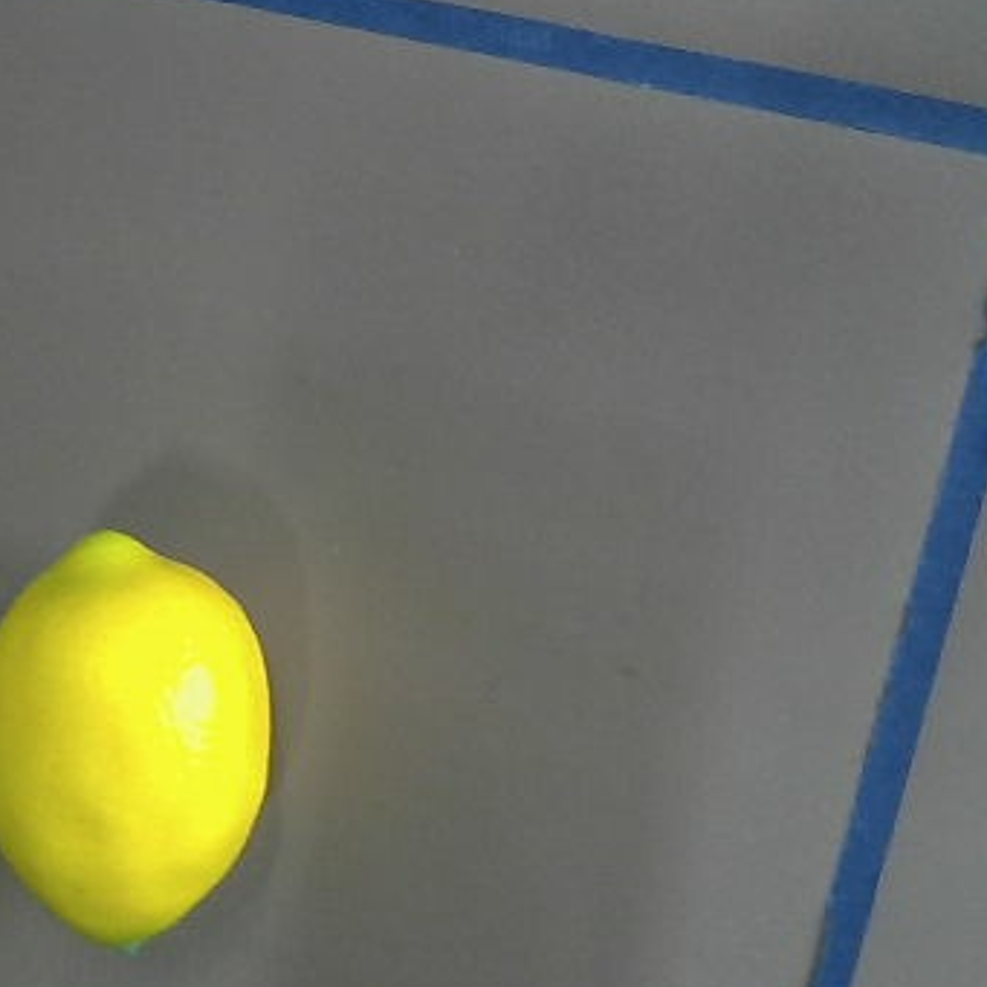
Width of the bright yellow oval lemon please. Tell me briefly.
The bright yellow oval lemon is roughly 7.2 centimetres across.
